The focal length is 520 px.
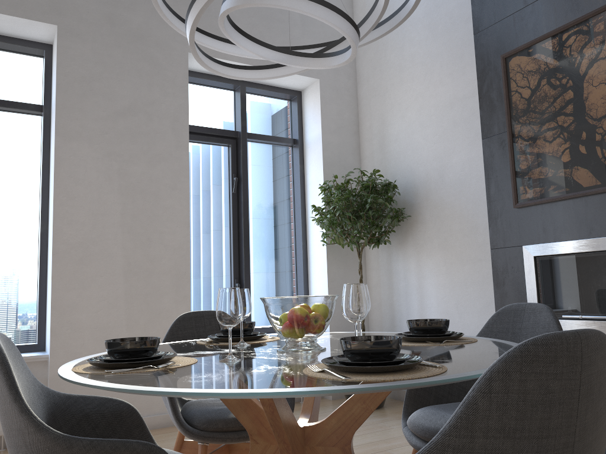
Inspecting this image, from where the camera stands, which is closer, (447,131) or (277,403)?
(277,403)

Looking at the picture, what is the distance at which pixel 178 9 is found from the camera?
441 cm

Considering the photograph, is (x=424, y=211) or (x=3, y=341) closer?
(x=3, y=341)

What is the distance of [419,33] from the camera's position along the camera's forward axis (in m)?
4.53

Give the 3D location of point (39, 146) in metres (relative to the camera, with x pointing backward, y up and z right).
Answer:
(-4.16, 0.64, -2.09)

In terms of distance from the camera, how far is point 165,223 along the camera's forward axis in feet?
13.5

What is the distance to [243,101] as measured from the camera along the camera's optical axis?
16.4 feet

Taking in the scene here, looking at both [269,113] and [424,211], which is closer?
[424,211]

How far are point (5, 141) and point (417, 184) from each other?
10.9 feet

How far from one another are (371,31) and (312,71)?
2.83m

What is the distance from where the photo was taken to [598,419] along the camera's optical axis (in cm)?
94

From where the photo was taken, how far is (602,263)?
2792mm

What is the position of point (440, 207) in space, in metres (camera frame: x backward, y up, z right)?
(-4.24, 0.16, 1.11)

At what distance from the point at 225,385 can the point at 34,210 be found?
3527 millimetres

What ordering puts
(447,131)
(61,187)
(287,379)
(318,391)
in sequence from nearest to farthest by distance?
(318,391) → (287,379) → (61,187) → (447,131)

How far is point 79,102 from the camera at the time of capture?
3.91 metres

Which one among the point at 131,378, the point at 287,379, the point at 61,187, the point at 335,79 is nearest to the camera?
the point at 287,379

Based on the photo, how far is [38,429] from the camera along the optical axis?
1.21 m

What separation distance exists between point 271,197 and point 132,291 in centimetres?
175

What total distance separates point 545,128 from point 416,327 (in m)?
1.79

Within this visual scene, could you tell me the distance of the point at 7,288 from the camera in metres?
3.93

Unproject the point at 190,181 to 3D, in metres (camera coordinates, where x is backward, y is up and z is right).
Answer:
(-4.76, 0.41, -1.02)

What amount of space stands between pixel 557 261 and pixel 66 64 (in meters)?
3.62
